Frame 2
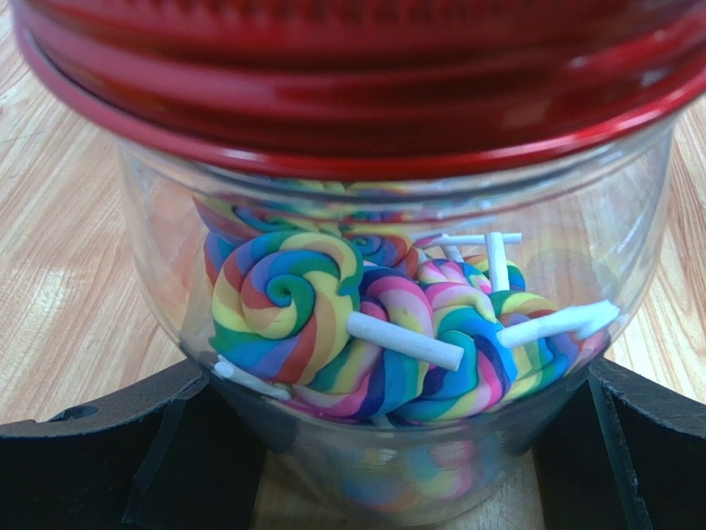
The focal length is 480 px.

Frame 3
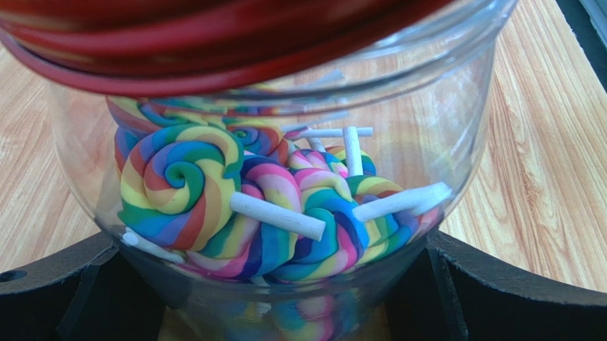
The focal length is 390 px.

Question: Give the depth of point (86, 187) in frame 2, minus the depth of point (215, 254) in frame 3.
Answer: 132 millimeters.

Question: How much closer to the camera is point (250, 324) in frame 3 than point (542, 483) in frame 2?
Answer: 27 millimeters.

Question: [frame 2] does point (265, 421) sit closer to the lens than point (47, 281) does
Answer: Yep.

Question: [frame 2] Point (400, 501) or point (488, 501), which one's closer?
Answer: Point (400, 501).

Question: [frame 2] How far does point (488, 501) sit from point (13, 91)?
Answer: 278 millimeters.

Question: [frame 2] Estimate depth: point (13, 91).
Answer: 249 millimeters.

